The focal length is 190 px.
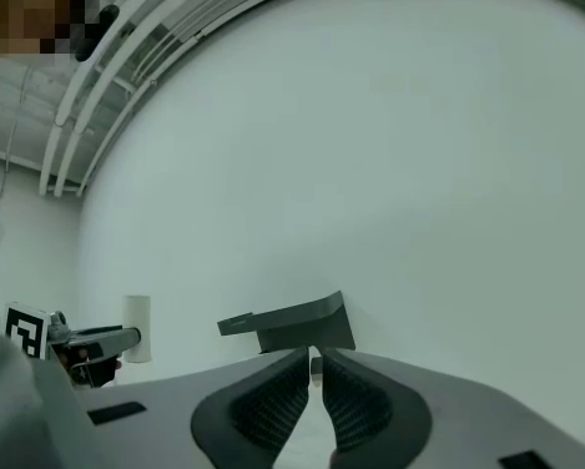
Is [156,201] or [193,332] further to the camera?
[156,201]

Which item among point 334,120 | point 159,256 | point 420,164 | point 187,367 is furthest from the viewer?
point 159,256

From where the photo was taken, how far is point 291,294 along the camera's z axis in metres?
0.307

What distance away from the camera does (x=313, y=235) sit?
30.9cm

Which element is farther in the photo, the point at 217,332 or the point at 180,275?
the point at 180,275

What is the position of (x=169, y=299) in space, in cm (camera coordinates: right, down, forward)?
(-34.0, 17.1, 45.1)

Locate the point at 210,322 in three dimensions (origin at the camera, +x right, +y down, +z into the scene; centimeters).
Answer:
(-18.5, 19.0, 37.6)

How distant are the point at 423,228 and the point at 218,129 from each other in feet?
1.784

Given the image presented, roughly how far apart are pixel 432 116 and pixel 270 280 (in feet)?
1.384

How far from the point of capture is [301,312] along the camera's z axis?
198 millimetres

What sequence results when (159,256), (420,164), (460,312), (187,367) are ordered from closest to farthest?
(460,312), (420,164), (187,367), (159,256)

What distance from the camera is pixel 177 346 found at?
41.7 centimetres

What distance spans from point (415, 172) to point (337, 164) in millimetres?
132

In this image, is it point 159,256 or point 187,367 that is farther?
point 159,256

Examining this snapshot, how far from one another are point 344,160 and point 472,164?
0.715 ft

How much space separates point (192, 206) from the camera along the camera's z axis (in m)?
0.457

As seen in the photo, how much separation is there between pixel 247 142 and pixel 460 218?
0.444 m

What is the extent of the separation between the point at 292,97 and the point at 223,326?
1.571ft

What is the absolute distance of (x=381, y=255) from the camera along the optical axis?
0.259 metres

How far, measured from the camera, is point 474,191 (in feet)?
0.707

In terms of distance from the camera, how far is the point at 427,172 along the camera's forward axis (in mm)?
251

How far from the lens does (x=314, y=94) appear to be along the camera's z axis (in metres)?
0.369

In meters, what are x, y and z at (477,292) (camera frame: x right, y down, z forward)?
(0.265, 0.079, 0.190)
